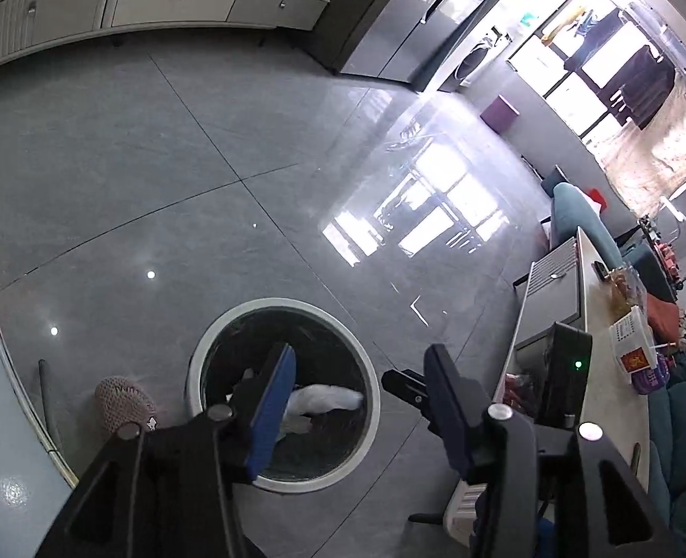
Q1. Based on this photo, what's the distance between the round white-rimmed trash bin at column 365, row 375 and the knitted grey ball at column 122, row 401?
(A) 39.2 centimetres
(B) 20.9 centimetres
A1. A

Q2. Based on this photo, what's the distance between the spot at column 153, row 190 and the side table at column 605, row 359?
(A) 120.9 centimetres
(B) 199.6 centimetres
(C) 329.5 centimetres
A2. A

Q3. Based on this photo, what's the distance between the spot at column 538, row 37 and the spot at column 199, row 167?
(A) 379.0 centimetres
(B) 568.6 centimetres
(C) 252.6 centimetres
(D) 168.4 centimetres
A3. A

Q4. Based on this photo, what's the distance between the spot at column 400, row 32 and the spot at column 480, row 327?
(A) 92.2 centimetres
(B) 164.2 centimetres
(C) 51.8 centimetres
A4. B

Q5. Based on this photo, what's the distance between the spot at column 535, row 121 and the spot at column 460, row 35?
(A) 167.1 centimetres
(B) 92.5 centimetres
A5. A

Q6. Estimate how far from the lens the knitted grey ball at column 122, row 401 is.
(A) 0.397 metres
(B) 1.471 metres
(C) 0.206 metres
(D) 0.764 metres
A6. A

